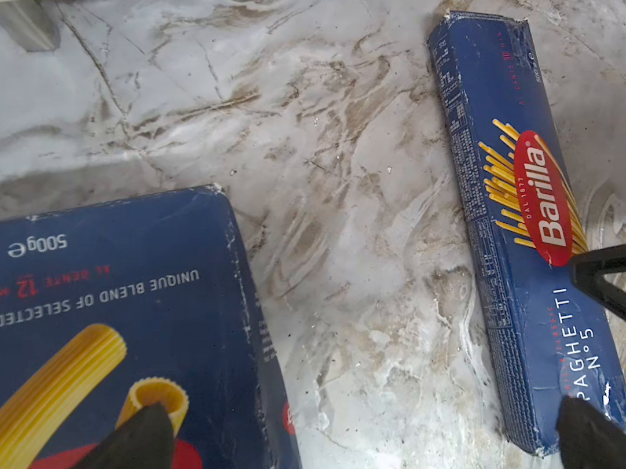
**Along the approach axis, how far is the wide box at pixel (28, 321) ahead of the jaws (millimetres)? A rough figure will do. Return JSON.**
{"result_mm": 44}

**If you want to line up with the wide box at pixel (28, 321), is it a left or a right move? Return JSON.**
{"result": "left"}

